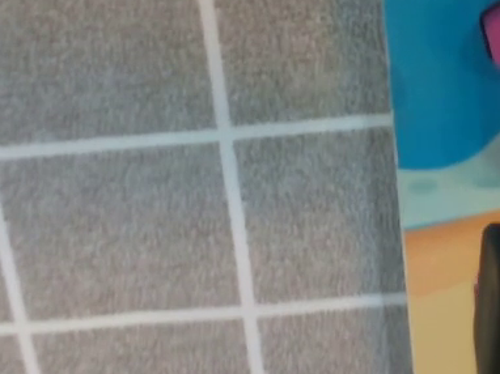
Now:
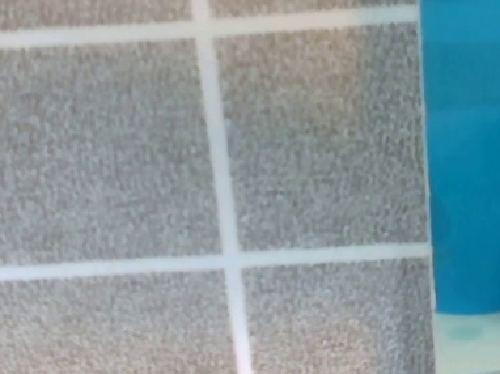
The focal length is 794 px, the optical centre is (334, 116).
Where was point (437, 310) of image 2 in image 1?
[400, 166]
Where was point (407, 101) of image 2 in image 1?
out of view
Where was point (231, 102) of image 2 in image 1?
out of view
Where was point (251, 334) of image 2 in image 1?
[244, 199]
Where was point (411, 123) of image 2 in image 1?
[373, 8]
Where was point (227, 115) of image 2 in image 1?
[217, 5]
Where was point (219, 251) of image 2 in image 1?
[214, 126]
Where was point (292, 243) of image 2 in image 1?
[276, 118]
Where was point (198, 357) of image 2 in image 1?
[199, 221]
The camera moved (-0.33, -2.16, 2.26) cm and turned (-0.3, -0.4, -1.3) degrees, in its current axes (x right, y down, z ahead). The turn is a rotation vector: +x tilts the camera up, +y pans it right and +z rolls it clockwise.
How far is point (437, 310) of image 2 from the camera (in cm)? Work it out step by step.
In image 1: (400, 166)
Lens distortion: small
Without the rotation = (400, 166) rotated by (0.3, 0.4, 1.3) degrees = (404, 163)
Shift in y = 163 - 310 = -147 px
Pixels from centre = 163 - 116 = 47 px
Depth = (focal length * move down - pixels from centre * move ahead) / shift = (794 * (-2.16) - 47 * 2.26) / (-147) = (-1715.04 - 106.22) / (-147) = -1821.26 / (-147) = 12.4 cm
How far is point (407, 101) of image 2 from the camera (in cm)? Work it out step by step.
In image 1: out of view, so can't triangulate
Estimated depth ~ 12.1 cm
